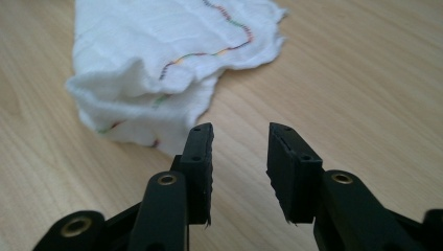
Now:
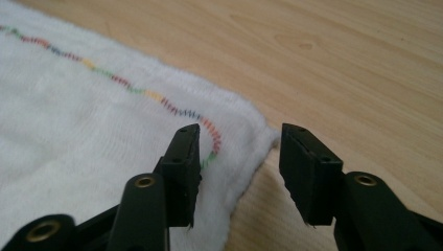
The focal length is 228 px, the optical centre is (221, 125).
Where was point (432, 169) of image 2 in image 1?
[405, 88]
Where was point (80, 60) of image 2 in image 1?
out of view
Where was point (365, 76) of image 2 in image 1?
[376, 38]
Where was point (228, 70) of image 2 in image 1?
[290, 20]
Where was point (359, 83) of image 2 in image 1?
[372, 41]
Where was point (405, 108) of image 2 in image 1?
[398, 58]
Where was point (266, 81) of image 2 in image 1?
[313, 29]
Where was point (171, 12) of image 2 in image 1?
out of view
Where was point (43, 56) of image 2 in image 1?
out of view
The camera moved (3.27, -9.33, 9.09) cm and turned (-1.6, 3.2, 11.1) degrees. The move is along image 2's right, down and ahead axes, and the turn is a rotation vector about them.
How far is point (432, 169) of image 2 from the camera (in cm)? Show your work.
Same point in image 1: (405, 88)
Lens distortion: small
Without the rotation = (405, 88) rotated by (1.6, -3.2, -11.1) degrees = (375, 51)
Disparity in y = 51 - 169 = -118 px
Pixels from centre = 51 - 125 = -74 px
Depth = (focal length · move down - pixels from centre · move ahead) / disparity = (228 · (-9.33) - (-74) · 9.09) / (-118) = (-2127.24 - (-672.66)) / (-118) = -1454.58 / (-118) = 12.3 cm
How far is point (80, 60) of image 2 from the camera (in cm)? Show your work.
Same point in image 1: out of view, so can't triangulate
Depth ≈ 14.8 cm
